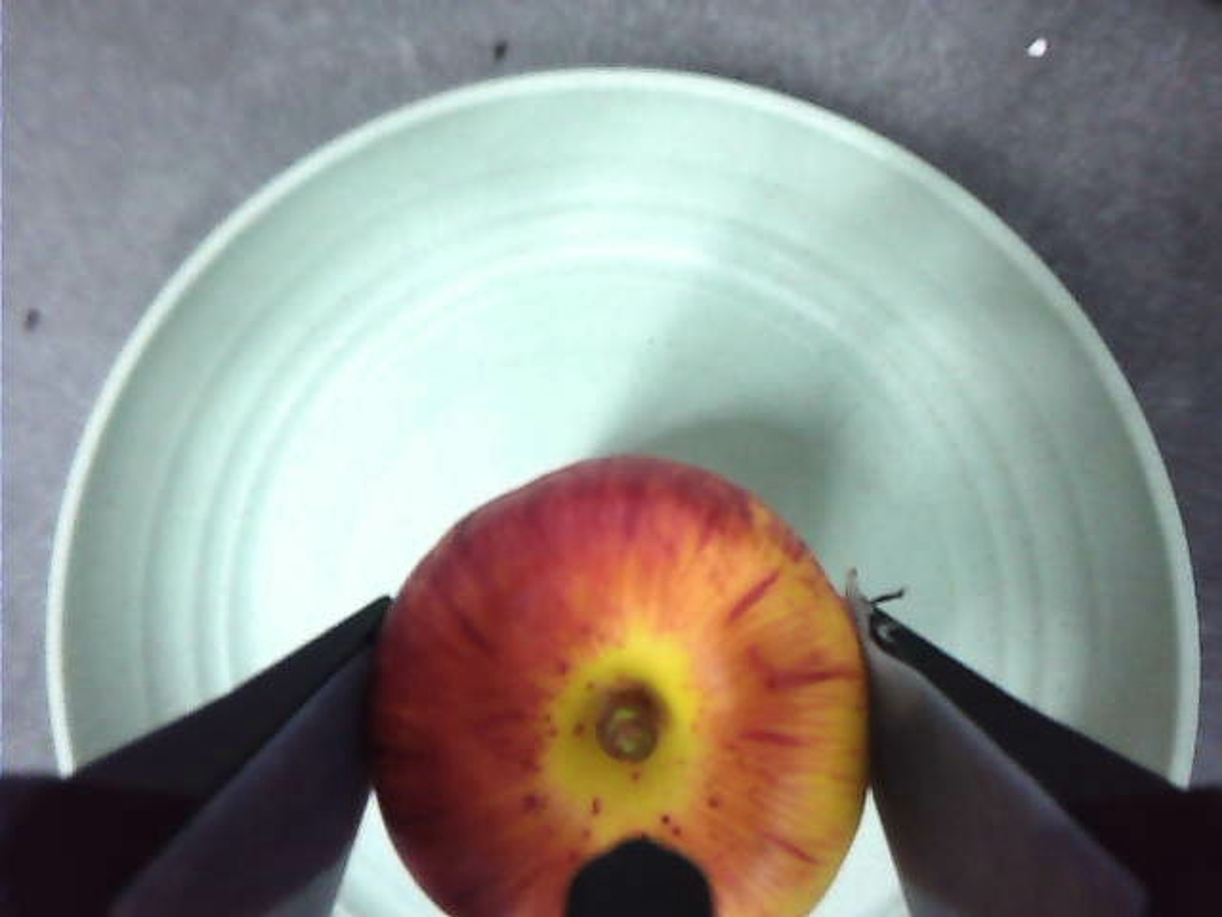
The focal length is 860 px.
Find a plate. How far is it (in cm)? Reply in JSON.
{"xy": [527, 276], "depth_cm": 17.4}
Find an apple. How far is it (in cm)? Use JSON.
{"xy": [621, 660], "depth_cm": 10.1}
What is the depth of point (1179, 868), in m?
0.066
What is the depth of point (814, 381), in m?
0.169
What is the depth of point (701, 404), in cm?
17.4
